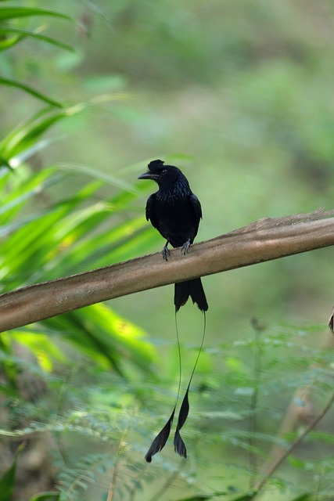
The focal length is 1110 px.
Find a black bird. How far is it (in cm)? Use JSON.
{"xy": [176, 222], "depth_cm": 219.6}
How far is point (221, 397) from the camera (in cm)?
217.9
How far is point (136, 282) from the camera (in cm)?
165.1
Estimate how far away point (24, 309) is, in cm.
166.6
